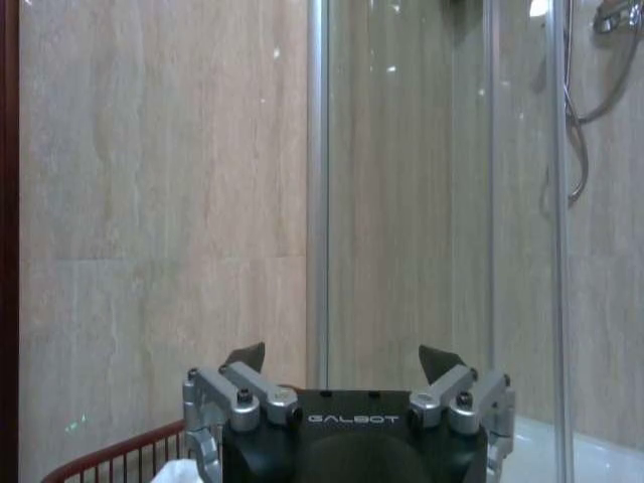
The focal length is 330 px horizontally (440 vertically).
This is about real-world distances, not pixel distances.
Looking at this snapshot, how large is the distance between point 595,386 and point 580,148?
58.6cm

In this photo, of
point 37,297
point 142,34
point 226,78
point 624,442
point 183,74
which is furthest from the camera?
point 624,442

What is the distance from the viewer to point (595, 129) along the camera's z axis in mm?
1052

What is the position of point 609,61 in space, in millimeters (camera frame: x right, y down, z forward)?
(905, -441, 1032)

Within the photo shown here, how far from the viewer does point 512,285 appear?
496 millimetres

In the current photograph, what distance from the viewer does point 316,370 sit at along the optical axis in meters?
0.718

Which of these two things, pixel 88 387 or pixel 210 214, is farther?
pixel 210 214

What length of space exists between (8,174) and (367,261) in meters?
0.554

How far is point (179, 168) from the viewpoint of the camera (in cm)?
54.3

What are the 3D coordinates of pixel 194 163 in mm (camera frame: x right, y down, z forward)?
(-228, -107, 562)

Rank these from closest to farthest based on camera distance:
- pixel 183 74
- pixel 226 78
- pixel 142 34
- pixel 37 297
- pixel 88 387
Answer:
pixel 37 297
pixel 88 387
pixel 142 34
pixel 183 74
pixel 226 78

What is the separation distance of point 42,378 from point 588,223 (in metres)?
1.398

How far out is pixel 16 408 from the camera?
38.9 cm

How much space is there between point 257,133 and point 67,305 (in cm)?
37.7

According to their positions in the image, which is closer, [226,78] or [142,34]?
[142,34]

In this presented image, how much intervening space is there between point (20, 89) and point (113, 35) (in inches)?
5.17

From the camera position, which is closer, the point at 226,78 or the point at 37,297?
the point at 37,297

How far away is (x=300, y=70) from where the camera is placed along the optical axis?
2.392ft

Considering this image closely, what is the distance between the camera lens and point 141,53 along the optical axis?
19.96 inches

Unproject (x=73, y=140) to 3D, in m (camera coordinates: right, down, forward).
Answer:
(-0.349, -0.110, 0.446)

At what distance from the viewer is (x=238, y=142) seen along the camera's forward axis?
24.43 inches

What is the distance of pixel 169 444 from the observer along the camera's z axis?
0.512m

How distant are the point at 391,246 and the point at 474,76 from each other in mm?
259
